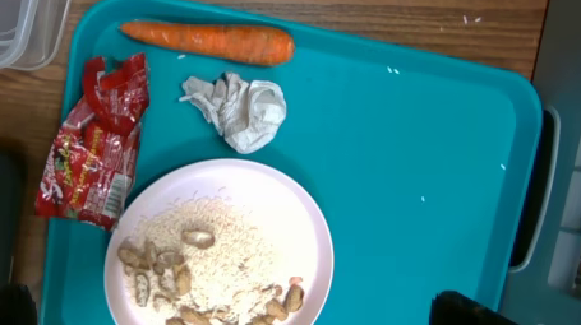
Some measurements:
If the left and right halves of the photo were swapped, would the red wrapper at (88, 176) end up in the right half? Yes.
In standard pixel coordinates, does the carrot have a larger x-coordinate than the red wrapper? Yes.
